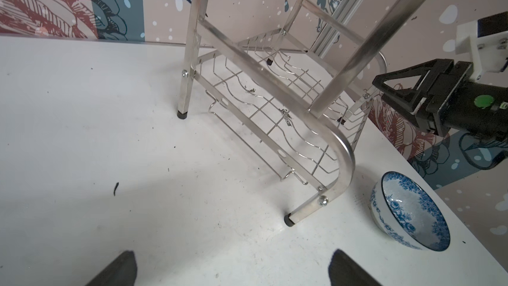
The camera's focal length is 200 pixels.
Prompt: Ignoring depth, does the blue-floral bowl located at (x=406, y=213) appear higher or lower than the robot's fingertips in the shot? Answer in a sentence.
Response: In the shot, the blue-floral bowl located at (x=406, y=213) appears higher than the robot's fingertips.

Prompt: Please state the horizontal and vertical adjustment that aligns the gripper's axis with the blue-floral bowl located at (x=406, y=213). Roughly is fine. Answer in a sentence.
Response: Aligning the claw with the blue-floral bowl located at (x=406, y=213) in the gripper's frame takes 32 cm to the right and 17 cm down.

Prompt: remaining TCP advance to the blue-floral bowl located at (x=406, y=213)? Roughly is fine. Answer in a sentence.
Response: Measured along the approach axis, the fingertips are short of the blue-floral bowl by 20 cm.

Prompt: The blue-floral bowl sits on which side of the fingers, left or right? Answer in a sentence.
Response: The lateral correction needed for the blue-floral bowl is to the right.

